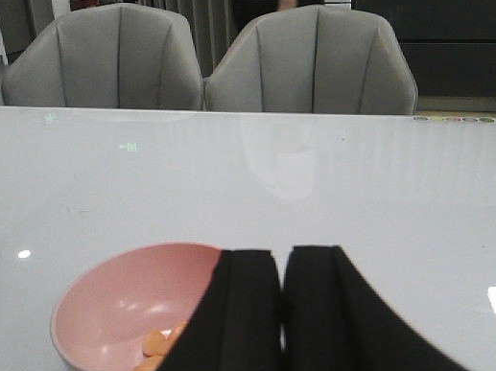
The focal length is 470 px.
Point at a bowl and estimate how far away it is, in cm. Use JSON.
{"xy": [149, 288], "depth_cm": 37.6}
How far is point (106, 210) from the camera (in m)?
0.552
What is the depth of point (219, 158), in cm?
69.1
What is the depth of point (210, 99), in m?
1.089
